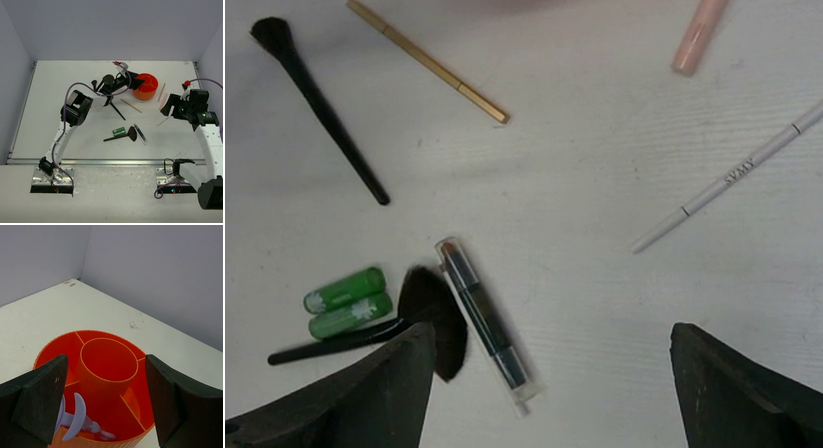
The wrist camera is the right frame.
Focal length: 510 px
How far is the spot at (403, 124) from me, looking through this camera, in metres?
The camera is 0.372 metres from the spot at (403, 124).

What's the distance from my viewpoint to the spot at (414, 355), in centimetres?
I'd estimate 12.8 centimetres.

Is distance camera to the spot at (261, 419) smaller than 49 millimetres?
no

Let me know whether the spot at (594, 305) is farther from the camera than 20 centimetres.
yes

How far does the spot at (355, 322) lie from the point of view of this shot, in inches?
Depth: 14.9 inches.

